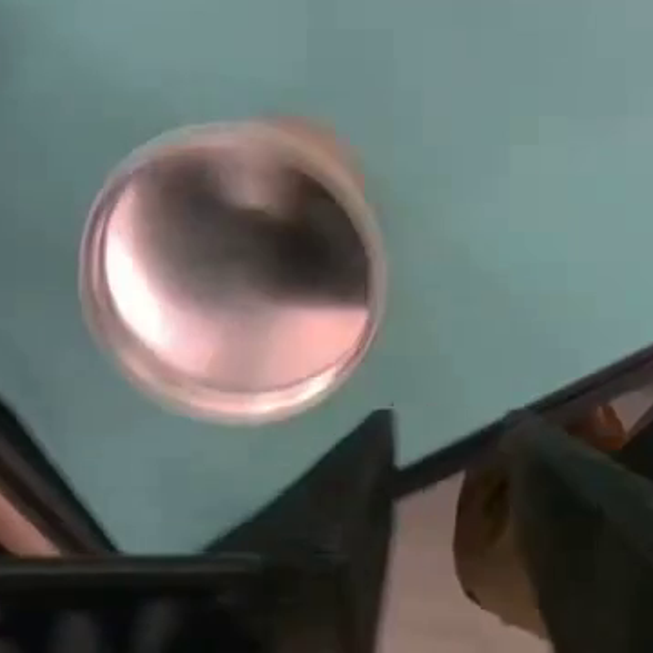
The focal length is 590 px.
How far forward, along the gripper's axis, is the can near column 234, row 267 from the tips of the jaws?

About 32 millimetres along the axis.

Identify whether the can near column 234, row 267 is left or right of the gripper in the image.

Left!

